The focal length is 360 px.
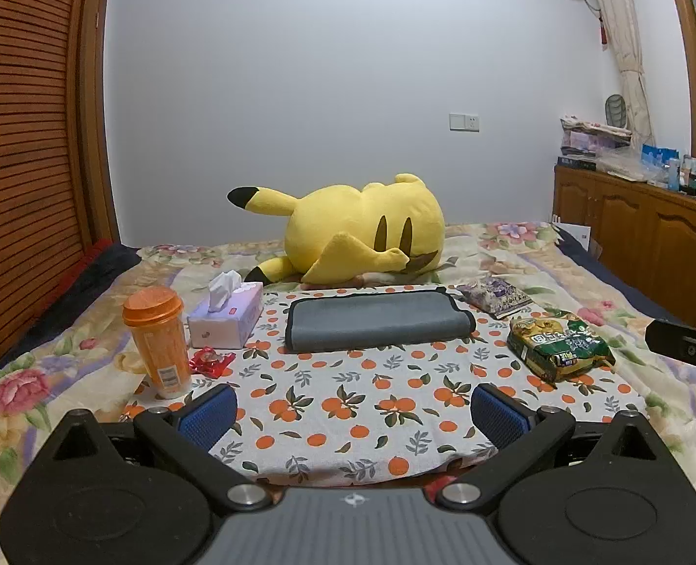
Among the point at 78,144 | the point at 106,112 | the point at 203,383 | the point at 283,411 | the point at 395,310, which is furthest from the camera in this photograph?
the point at 106,112

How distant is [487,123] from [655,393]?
175.2 cm

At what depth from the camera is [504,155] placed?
5.955 feet

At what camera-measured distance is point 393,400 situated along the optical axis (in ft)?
1.400

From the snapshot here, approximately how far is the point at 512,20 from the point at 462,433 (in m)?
2.205

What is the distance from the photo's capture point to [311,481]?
0.326 meters

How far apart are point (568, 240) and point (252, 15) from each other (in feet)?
5.951

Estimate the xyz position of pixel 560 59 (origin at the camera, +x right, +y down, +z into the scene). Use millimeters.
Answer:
(1252, -1363, 1592)

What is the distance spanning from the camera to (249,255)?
1075 mm

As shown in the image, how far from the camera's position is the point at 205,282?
2.911 feet

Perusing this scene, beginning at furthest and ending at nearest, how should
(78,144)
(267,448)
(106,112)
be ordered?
1. (106,112)
2. (78,144)
3. (267,448)

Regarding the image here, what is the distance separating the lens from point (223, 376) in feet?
1.580

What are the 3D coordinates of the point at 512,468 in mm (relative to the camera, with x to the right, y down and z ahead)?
(35, 39, 64)

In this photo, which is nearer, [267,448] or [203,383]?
[267,448]

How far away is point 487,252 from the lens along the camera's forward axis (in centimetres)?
103.0

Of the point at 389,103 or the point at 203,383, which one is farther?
the point at 389,103

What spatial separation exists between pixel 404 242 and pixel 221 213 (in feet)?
4.382

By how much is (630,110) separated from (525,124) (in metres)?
0.650

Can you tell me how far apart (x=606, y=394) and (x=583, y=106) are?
210.3 cm

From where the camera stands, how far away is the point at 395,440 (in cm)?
36.0

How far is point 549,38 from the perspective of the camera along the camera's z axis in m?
1.549

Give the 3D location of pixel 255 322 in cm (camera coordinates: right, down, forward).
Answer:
(-16.3, 6.9, 62.4)
